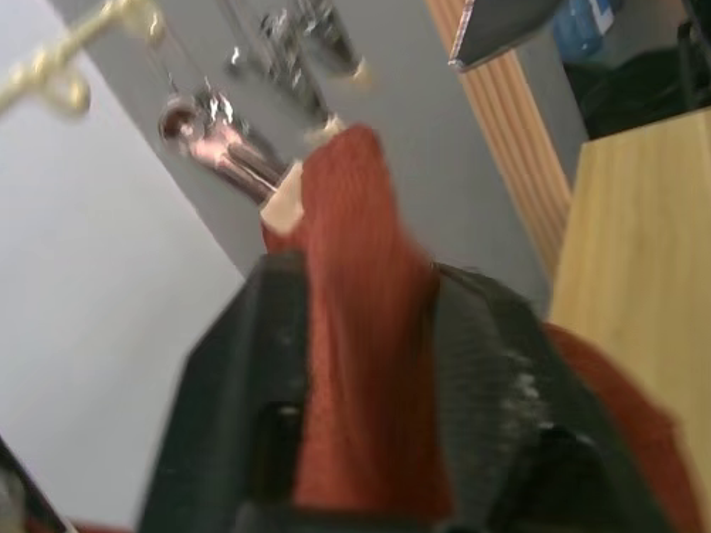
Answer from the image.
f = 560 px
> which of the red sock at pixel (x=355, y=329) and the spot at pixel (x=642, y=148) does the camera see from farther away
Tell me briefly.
The spot at pixel (x=642, y=148) is deeper.
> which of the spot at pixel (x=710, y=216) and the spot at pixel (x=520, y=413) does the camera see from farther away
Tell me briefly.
The spot at pixel (x=710, y=216) is deeper.
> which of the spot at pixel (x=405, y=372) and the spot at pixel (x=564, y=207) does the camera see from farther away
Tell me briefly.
The spot at pixel (x=564, y=207) is deeper.
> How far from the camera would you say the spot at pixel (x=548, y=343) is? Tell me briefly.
The camera is 75 mm from the spot at pixel (x=548, y=343).
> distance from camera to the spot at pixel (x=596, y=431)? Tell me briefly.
The camera is 67 mm from the spot at pixel (x=596, y=431).
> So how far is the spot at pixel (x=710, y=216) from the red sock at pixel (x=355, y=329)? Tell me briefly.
It's about 390 mm.
